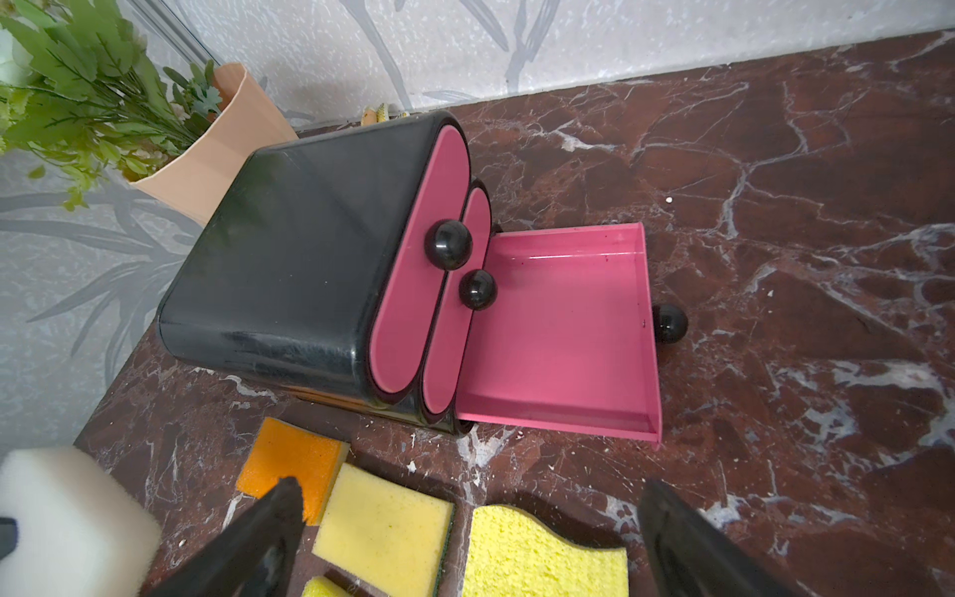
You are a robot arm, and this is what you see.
Q1. Find the true width of the black knob at x=449, y=243. Use inches.
A1. About 1.2 in.

Q2. How far is the black knob at x=449, y=243 from where the picture was taken? Use inches.
A2. The depth is 8.0 in.

Q3. Estimate the camera's range to the yellow sponge at x=522, y=560. Use inches.
A3. Depth: 9.3 in.

